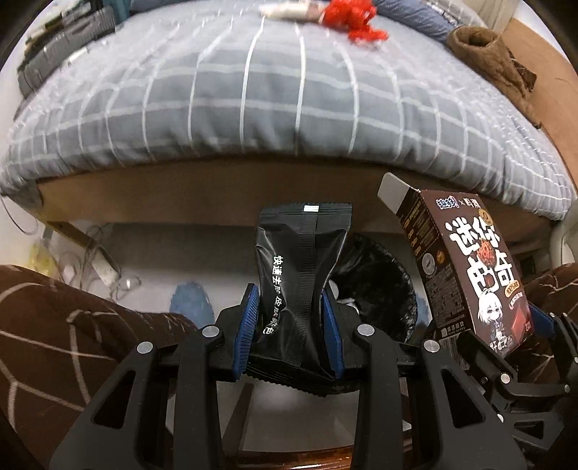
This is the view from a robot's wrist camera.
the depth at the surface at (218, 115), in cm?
roughly 16.4 cm
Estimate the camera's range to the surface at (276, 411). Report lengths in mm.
roughly 474 mm
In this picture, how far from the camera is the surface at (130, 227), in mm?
roughly 629 mm
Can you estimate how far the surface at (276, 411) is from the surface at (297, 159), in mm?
roughly 613 mm
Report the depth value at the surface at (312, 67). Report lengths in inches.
roughly 6.2 in
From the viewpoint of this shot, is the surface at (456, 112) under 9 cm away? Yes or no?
no
